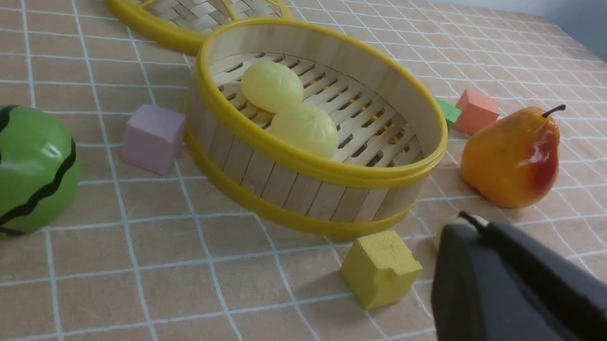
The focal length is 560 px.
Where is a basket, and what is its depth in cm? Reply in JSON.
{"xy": [318, 168], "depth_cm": 37.9}
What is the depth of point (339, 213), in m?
0.403
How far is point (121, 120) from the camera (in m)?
0.451
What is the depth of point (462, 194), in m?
0.505
